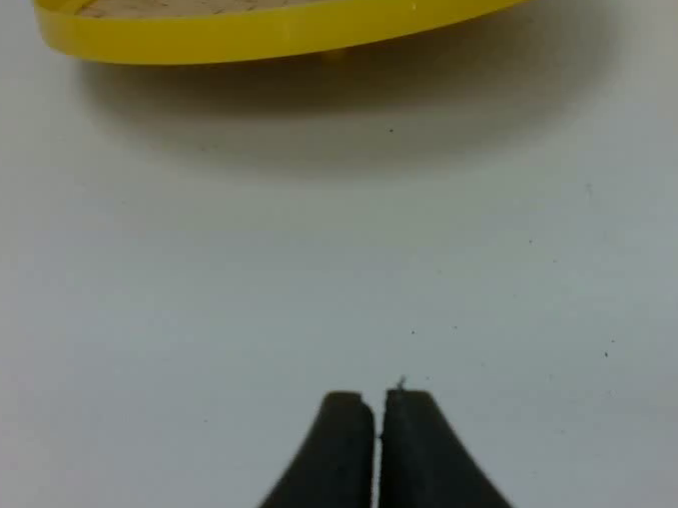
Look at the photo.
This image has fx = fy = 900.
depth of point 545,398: 290mm
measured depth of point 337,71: 443mm
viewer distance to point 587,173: 374mm
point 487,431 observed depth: 282mm
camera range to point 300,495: 88mm
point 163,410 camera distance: 297mm
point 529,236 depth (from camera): 347mm
